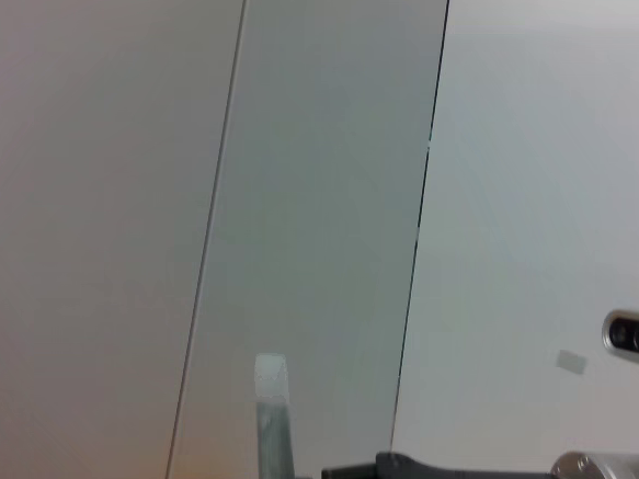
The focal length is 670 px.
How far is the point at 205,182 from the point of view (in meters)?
0.509

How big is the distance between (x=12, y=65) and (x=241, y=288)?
9.93 inches

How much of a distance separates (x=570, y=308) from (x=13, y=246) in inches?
23.71

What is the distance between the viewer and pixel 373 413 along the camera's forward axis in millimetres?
782

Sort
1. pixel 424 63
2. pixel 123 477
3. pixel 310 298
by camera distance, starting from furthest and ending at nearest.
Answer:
pixel 424 63 → pixel 310 298 → pixel 123 477

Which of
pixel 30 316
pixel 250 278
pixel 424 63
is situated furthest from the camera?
pixel 424 63

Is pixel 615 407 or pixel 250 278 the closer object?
pixel 250 278

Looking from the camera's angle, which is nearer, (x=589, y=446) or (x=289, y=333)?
(x=289, y=333)

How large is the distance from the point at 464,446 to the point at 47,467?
52.0 centimetres

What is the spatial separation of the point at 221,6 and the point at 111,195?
7.14 inches

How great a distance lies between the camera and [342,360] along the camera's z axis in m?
0.711

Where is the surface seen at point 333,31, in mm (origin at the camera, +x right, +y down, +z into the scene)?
(14, -202, 654)

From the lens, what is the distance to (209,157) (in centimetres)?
51.2

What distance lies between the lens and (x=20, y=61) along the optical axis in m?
0.375

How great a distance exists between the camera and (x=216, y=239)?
0.524 metres

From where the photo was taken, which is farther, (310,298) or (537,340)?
(537,340)

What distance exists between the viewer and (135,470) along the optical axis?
0.466m

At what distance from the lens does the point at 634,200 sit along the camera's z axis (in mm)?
755

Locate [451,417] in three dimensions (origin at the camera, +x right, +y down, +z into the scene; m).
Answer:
(0.157, 0.212, 0.802)

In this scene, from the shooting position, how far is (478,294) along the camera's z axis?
0.812m

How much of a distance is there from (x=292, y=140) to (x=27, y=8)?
0.270 meters

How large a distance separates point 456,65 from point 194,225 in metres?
0.513

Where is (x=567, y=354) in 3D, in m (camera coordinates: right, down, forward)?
(0.277, 0.129, 0.756)
